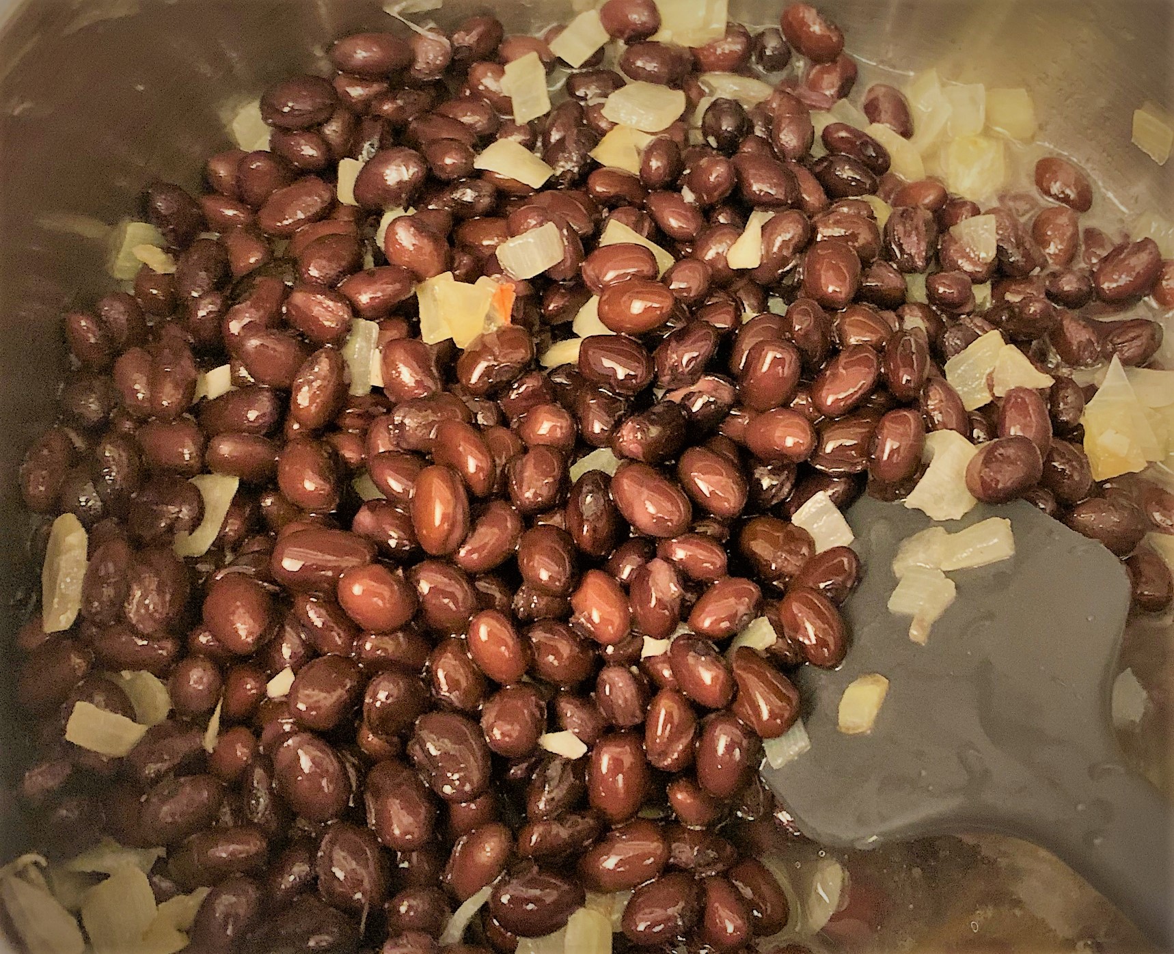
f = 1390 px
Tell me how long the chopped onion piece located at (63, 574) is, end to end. I'd say 0.7 in.
